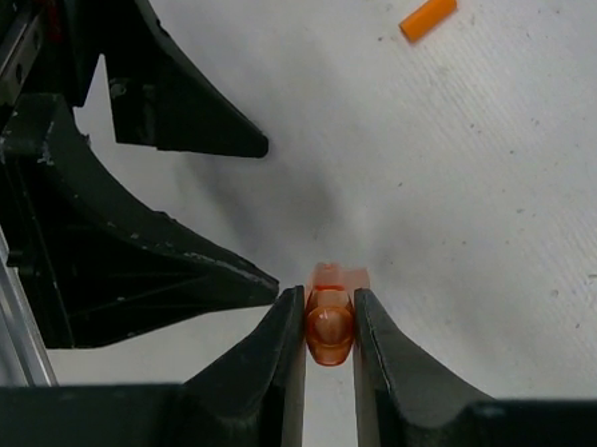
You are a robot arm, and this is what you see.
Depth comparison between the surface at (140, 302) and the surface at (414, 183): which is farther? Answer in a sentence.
Between the surface at (140, 302) and the surface at (414, 183), the more distant from the lens is the surface at (414, 183).
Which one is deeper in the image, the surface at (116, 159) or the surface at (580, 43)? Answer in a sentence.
Comparing the surface at (580, 43) with the surface at (116, 159), the object at greater depth is the surface at (116, 159).
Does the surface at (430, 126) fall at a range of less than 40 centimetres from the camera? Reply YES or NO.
YES.
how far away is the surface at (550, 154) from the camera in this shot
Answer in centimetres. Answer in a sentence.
The estimated depth of the surface at (550, 154) from the camera is 24.4 centimetres.
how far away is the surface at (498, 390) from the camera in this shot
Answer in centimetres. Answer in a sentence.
Looking through the camera, the surface at (498, 390) is about 24.6 centimetres away.
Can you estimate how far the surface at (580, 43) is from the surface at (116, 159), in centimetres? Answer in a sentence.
Between the surface at (116, 159) and the surface at (580, 43), the distance is 27.7 centimetres.
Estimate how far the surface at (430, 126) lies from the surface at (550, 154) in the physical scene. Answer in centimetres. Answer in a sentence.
Measured in 3D, the distance from the surface at (550, 154) to the surface at (430, 126) is 6.0 centimetres.
